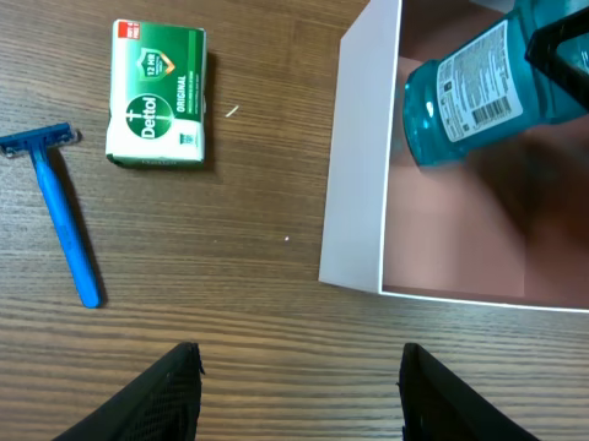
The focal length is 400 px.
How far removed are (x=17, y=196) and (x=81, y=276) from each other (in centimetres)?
6.4

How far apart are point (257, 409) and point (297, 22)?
28.4 cm

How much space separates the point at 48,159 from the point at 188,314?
0.13 m

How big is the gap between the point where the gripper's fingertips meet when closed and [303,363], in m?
0.20

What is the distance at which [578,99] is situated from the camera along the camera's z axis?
0.17 meters

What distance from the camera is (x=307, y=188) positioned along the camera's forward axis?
0.29m

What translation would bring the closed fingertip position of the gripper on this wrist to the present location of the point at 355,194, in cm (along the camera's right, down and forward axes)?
(3.7, -5.0, 15.5)

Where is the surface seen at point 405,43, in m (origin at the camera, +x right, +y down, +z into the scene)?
(0.086, -0.138, 0.307)

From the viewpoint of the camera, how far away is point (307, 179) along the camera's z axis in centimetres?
29.5

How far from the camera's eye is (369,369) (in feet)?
0.97

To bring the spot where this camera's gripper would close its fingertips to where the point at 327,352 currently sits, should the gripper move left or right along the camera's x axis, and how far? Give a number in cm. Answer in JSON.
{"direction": "right", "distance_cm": 2.3}

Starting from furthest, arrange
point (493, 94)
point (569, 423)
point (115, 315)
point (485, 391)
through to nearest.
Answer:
1. point (569, 423)
2. point (485, 391)
3. point (115, 315)
4. point (493, 94)

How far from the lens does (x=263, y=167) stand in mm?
287

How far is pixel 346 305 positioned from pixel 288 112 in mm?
150

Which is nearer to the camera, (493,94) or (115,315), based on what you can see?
(493,94)

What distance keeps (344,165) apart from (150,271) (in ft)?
0.48

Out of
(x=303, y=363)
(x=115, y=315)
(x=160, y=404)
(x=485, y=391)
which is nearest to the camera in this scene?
(x=160, y=404)

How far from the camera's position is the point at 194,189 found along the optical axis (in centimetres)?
27.2

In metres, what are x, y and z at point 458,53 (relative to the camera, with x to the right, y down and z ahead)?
(0.108, -0.110, 0.259)

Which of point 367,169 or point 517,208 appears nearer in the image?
point 367,169

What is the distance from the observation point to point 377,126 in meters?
0.23

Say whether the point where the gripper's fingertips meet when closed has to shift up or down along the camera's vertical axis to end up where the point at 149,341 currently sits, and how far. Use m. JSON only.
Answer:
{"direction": "down", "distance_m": 0.044}

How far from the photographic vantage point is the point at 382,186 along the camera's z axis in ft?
0.70

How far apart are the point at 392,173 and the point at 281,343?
154mm

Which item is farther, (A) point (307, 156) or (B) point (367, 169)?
(A) point (307, 156)

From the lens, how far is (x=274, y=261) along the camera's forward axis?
28.3 centimetres

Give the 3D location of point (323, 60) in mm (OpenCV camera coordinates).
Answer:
(22, -123, 307)
